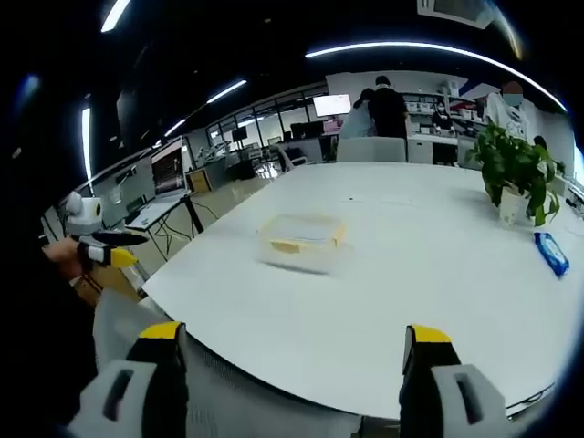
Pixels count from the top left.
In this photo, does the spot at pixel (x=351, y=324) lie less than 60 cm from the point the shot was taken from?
yep
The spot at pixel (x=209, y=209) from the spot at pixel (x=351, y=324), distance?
approx. 368.2 cm
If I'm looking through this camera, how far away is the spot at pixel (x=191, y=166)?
approx. 522.5 cm
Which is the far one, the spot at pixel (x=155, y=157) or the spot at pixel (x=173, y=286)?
the spot at pixel (x=155, y=157)
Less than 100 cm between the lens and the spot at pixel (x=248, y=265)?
yep
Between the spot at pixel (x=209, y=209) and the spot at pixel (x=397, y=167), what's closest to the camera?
the spot at pixel (x=397, y=167)
